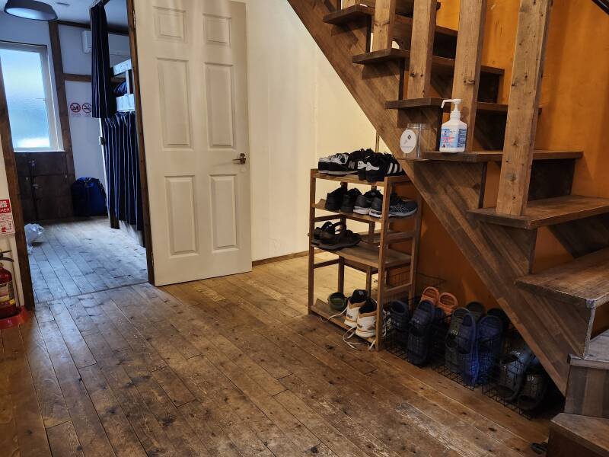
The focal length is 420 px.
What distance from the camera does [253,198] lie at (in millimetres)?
3520

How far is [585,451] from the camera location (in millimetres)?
1209

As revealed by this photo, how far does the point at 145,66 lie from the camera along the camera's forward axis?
9.15 feet

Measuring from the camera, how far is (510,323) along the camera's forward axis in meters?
2.04

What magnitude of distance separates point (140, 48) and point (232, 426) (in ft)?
7.84

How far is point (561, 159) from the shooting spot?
5.65 ft

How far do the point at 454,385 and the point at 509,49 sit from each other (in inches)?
62.2

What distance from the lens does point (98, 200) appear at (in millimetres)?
5863

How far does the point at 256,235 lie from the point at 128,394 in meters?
1.93

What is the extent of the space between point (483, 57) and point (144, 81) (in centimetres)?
209

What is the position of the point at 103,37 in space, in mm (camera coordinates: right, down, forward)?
(-2010, -1903, 4199)

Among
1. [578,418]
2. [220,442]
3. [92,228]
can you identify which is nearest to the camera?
[578,418]

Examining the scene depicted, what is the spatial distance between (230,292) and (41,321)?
1160 millimetres

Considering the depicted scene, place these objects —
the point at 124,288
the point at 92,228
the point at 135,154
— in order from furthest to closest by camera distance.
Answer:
the point at 92,228 > the point at 135,154 > the point at 124,288

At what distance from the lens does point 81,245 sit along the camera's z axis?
4.34m

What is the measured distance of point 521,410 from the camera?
66.9 inches

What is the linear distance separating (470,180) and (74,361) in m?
1.99

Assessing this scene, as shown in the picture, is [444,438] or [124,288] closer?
[444,438]

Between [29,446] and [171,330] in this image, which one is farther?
[171,330]

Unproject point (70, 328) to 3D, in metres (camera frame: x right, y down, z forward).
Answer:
(-1.35, 0.58, 2.43)

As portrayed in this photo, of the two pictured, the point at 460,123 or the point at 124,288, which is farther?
the point at 124,288

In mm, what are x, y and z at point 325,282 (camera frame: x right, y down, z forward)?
(160, 415, 3209)

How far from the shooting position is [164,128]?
9.61 ft
